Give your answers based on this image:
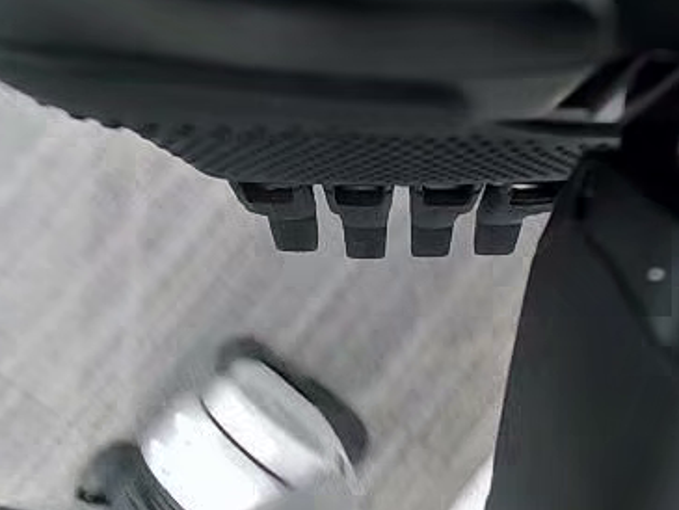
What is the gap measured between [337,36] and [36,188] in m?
0.660

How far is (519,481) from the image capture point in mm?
67

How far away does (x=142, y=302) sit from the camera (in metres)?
0.620

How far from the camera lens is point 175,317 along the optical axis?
24.39 inches

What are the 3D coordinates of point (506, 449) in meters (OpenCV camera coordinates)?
(0.023, 0.027, 0.073)

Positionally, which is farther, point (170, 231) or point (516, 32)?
point (170, 231)

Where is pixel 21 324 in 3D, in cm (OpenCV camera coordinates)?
(-32.9, 7.5, 61.3)

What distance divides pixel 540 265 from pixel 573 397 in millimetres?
17

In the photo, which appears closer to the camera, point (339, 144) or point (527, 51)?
point (527, 51)

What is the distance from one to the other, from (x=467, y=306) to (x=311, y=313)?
0.593ft

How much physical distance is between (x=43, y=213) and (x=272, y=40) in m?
0.649

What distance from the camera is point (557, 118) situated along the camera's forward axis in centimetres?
6.1

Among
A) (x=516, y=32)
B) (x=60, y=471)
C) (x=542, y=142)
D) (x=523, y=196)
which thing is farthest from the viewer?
(x=60, y=471)

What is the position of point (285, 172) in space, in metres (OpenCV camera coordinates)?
(-0.009, -0.013, 0.094)

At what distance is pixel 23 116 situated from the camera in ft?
2.091

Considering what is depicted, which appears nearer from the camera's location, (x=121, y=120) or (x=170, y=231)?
(x=121, y=120)

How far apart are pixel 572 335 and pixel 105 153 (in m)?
0.650

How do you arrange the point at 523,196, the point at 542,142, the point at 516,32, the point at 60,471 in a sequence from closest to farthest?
the point at 516,32 → the point at 542,142 → the point at 523,196 → the point at 60,471

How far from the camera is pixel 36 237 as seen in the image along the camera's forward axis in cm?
62.4

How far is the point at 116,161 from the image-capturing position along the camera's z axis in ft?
2.088

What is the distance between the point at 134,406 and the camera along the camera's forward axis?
1.989 feet

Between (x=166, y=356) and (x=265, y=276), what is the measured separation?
136mm

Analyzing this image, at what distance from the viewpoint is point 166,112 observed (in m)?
0.066
